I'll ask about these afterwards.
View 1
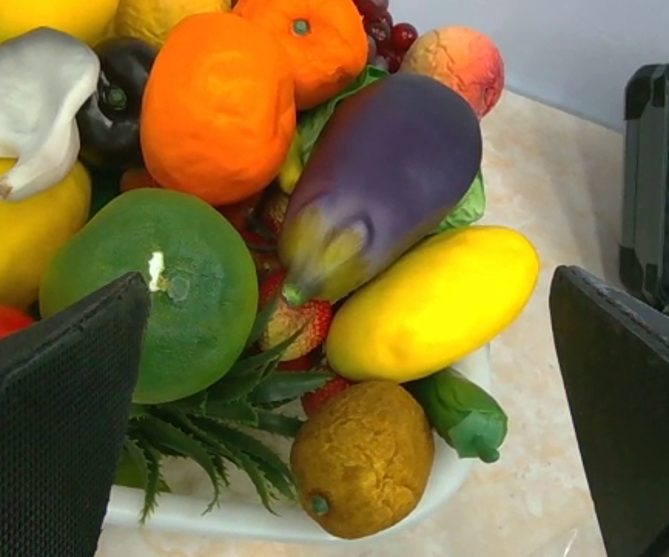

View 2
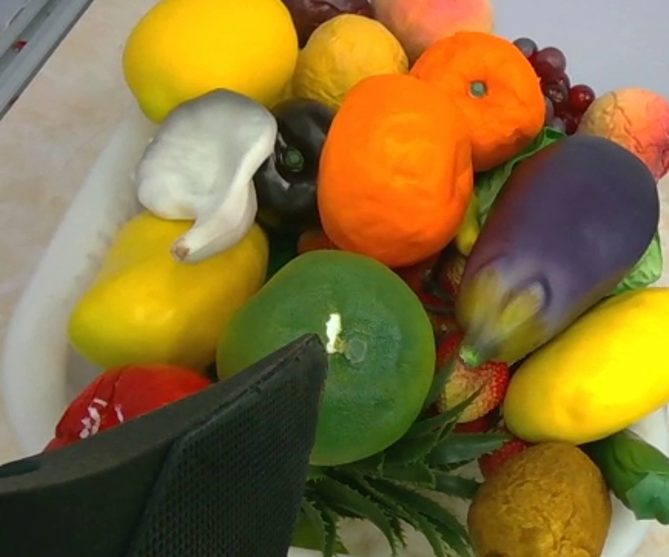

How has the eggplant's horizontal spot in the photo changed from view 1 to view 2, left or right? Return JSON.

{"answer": "right"}

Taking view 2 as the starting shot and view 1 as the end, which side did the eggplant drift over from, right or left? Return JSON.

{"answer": "right"}

